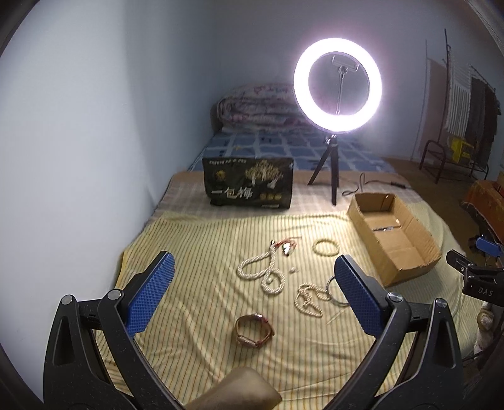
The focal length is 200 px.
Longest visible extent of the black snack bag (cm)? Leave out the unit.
24
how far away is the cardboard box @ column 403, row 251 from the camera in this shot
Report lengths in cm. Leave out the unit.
36
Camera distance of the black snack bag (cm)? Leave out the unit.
51
